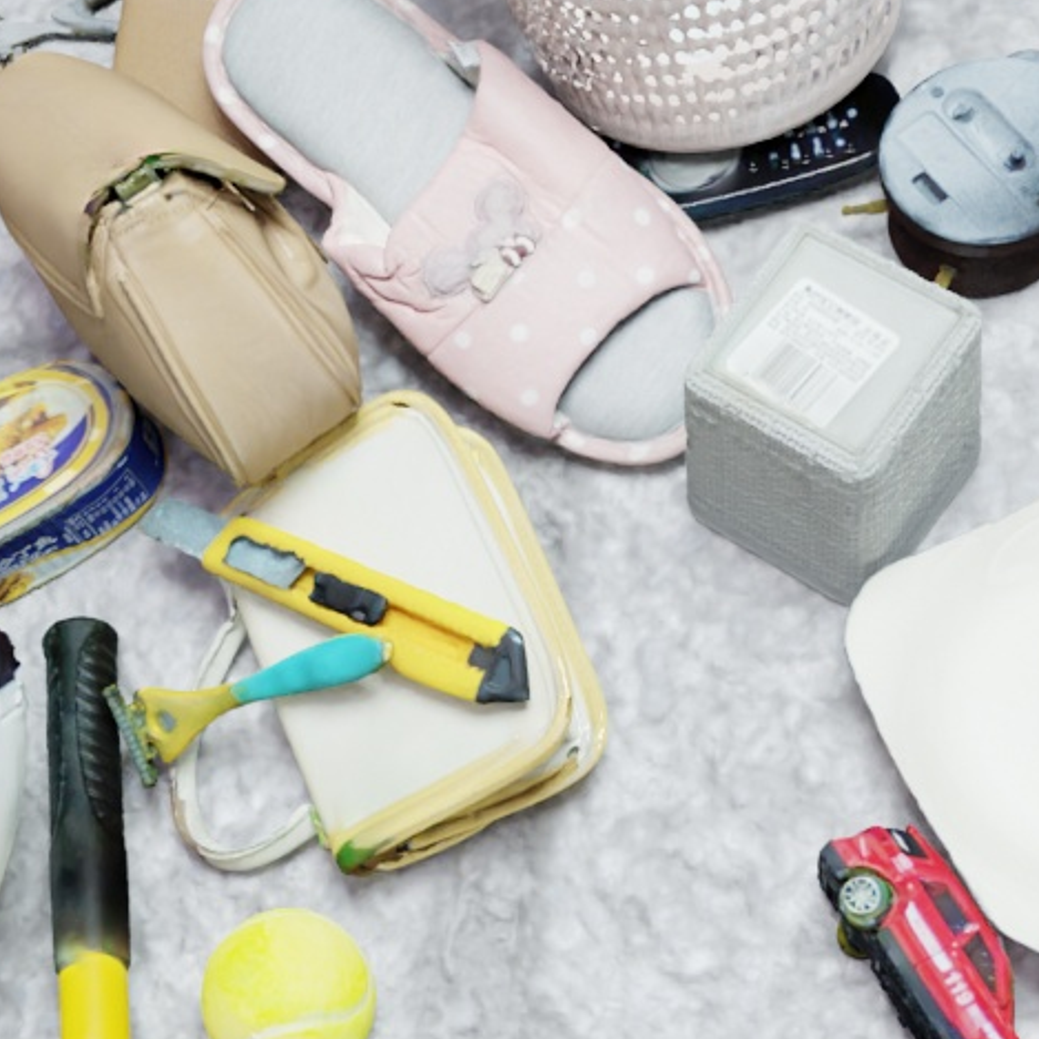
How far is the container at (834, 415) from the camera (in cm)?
75.2
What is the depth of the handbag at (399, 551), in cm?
80.3
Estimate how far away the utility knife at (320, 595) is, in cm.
77.2
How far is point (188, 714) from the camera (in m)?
0.758
